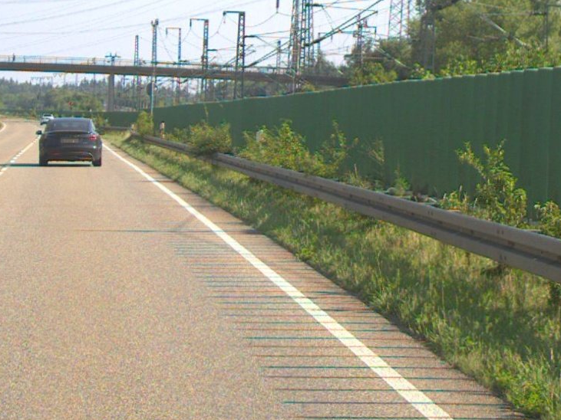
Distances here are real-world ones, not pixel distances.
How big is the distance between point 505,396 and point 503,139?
379 inches

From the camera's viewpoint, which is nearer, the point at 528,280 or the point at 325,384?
the point at 325,384

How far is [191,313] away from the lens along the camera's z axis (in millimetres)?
19922

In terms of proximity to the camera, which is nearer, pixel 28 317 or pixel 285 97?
pixel 28 317

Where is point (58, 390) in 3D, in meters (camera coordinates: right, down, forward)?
(-1.21, 0.98, 14.35)

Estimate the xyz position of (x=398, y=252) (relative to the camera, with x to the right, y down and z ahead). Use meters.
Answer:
(1.17, 0.42, 26.10)

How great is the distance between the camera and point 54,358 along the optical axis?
1614 cm

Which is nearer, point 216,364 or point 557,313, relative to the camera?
point 216,364

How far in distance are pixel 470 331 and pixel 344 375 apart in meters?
2.25

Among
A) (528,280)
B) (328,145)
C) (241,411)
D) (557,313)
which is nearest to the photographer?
(241,411)

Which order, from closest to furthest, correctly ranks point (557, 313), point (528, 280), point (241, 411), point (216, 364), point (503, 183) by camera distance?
point (241, 411)
point (216, 364)
point (557, 313)
point (528, 280)
point (503, 183)

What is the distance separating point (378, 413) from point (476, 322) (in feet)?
14.9

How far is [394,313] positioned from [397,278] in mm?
2083

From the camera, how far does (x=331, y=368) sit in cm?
1584

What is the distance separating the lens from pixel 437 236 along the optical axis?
27.6 m

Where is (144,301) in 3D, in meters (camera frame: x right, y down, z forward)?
(-1.10, 0.74, 21.25)

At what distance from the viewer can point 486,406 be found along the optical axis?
1394 centimetres

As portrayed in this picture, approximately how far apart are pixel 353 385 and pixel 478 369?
4.31 ft

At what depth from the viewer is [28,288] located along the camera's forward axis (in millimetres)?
22458

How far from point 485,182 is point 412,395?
33.5ft

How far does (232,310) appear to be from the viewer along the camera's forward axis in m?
20.3

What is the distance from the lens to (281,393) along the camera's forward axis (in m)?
14.5

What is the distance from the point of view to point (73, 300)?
21167mm
